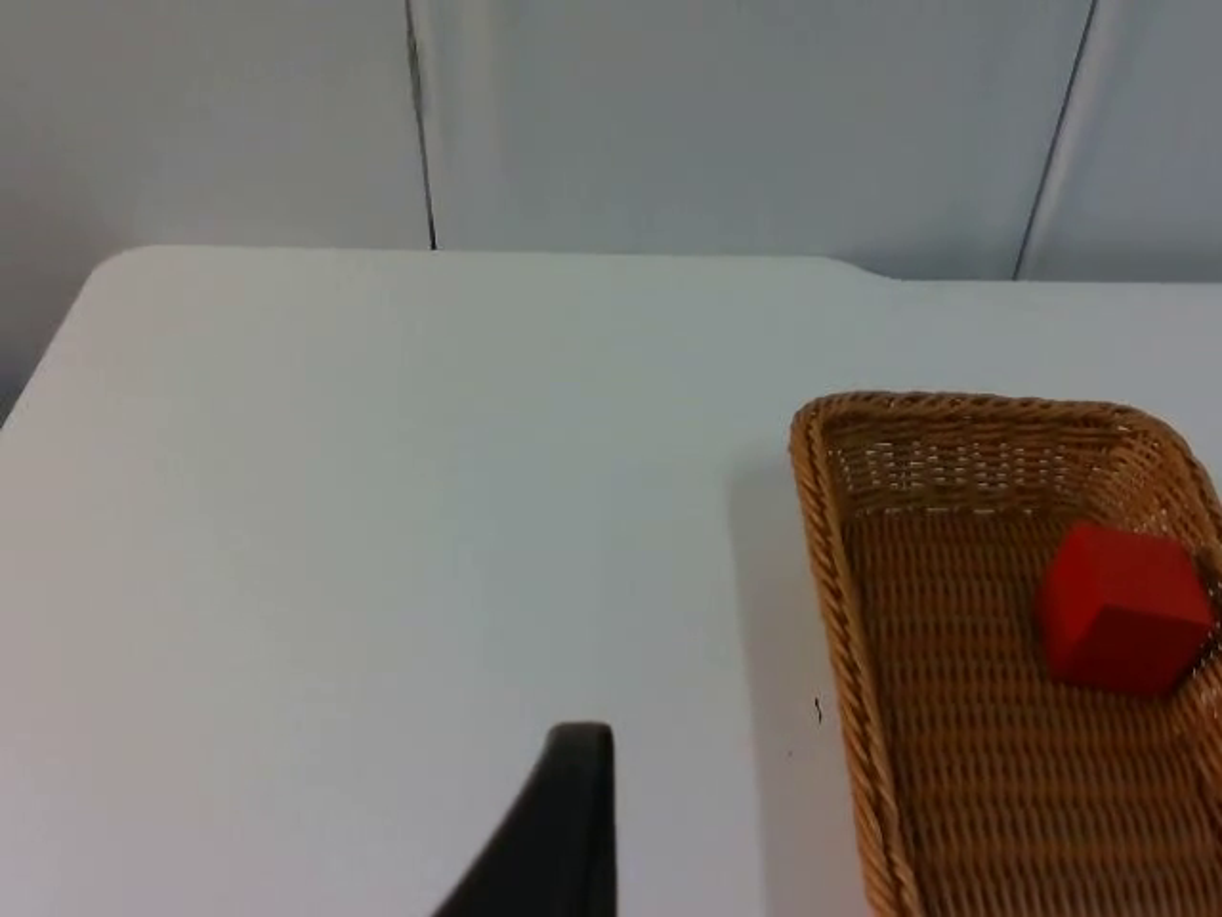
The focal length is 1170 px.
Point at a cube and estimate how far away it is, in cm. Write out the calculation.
Pixel: (1125, 604)
Endpoints: (1108, 693), (1142, 534)
Size in the image = √((1142 - 1108)² + (693 - 534)²) = 163 px
Physical size ≈ 6.9 cm
Distance = focal length · physical size / size in the image = 1170 · 6.9 / 163 = 49.5 cm
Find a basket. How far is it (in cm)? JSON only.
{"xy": [955, 405], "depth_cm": 56.7}
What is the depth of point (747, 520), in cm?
59.7
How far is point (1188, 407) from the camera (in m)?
0.68
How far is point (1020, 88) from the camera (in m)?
0.72
